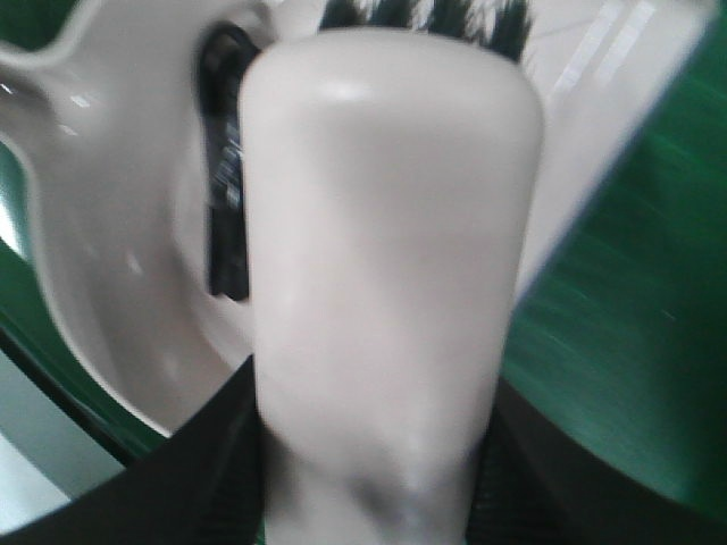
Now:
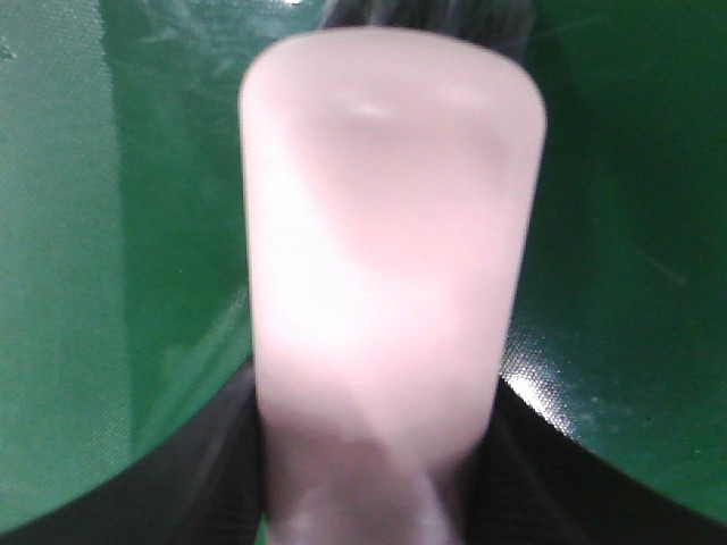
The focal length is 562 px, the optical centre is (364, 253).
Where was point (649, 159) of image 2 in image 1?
out of view
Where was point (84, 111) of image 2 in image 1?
out of view
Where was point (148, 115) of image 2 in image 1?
out of view
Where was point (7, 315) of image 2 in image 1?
[589, 434]
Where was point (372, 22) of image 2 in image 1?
out of view
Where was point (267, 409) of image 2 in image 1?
moved
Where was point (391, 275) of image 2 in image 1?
out of view
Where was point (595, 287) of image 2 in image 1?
out of view
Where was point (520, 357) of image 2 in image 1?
out of view
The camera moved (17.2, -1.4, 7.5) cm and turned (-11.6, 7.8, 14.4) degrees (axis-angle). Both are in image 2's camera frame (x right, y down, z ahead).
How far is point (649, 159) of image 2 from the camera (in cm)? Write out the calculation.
In image 1: out of view, so can't triangulate
Depth by eye: about 12.5 cm
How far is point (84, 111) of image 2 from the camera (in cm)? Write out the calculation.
In image 1: out of view, so can't triangulate
Depth by eye: about 13.6 cm
